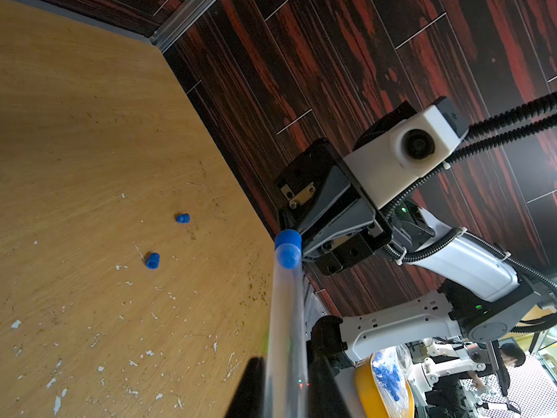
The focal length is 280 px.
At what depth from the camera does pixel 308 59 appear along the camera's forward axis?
0.679 meters

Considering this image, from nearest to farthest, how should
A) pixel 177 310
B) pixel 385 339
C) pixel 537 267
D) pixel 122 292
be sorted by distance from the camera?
pixel 122 292, pixel 177 310, pixel 385 339, pixel 537 267

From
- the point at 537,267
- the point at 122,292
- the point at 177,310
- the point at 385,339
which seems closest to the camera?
the point at 122,292

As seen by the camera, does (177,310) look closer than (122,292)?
No

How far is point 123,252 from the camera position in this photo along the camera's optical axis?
0.393 m

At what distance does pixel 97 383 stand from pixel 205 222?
321 millimetres

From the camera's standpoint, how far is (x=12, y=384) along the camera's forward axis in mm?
248

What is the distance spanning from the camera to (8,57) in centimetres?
37.6

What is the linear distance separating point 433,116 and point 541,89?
64.0 centimetres

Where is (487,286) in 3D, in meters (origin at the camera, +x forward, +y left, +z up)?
(0.407, -0.309, -0.108)

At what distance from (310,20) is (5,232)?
667 mm

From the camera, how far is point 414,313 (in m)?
0.485

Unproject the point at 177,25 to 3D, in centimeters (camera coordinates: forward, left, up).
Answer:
(70.0, 24.9, 42.6)

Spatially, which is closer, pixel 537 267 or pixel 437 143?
pixel 437 143

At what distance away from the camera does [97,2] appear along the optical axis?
53.4cm

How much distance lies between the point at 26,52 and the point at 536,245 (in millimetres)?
1069

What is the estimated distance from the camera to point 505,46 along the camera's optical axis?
57.9cm

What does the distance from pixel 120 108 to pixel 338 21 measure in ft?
1.635

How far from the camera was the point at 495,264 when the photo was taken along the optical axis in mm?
394

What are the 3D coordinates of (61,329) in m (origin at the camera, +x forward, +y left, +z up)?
(0.294, 0.229, -0.119)

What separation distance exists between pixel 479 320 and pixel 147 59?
826 millimetres

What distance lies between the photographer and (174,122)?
644 millimetres

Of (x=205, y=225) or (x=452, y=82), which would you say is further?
(x=452, y=82)
